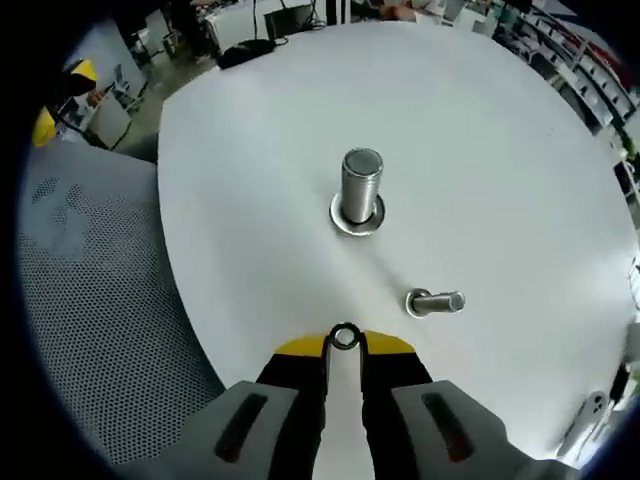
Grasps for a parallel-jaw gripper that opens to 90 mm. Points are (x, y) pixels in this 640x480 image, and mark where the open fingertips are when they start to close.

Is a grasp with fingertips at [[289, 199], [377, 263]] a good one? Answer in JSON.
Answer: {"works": false, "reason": "misses"}

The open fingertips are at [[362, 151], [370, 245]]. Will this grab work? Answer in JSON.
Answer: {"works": true}

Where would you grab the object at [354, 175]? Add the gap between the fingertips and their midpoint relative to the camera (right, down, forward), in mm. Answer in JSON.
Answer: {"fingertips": [[323, 193], [393, 200]], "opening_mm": 42, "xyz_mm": [15, -26, 122]}

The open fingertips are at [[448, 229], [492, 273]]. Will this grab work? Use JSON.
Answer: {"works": false, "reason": "misses"}

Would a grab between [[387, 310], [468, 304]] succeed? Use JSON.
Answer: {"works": true}

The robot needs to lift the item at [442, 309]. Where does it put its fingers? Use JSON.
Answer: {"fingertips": [[431, 329], [433, 275]]}

